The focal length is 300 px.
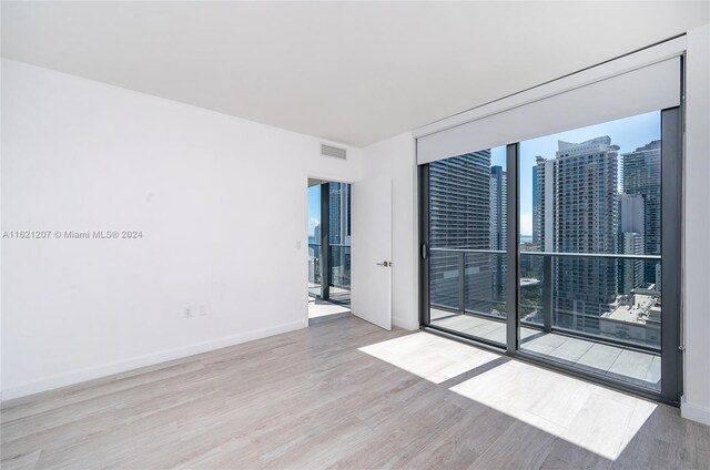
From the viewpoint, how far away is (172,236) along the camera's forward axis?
3.12 m

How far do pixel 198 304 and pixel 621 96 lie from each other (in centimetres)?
440

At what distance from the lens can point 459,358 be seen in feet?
10.1

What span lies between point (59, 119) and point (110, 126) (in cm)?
34

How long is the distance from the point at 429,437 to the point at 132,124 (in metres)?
3.69

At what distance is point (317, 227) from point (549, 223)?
4.16 m

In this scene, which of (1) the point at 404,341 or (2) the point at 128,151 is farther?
(1) the point at 404,341

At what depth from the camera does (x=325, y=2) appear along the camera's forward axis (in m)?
1.79

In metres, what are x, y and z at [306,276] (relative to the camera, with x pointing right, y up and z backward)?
(-0.68, -0.58, -4.17)

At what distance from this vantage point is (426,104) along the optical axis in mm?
3215

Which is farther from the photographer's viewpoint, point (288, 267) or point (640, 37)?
point (288, 267)

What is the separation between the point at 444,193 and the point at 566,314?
6.91ft

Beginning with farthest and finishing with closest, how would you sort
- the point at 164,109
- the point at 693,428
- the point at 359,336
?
the point at 359,336 > the point at 164,109 > the point at 693,428

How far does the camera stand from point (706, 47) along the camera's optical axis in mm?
2012

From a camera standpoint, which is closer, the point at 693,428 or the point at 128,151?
the point at 693,428

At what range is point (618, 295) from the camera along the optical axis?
305cm

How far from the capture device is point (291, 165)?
4039mm

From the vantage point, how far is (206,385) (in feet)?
8.46

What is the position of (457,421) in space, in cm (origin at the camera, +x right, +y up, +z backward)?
(72, -130, -207)

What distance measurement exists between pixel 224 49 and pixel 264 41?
0.34m

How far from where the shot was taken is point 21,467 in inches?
65.9

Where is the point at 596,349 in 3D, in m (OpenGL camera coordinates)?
(2.58, -1.23, -3.18)

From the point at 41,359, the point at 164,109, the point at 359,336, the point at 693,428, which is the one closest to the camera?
the point at 693,428
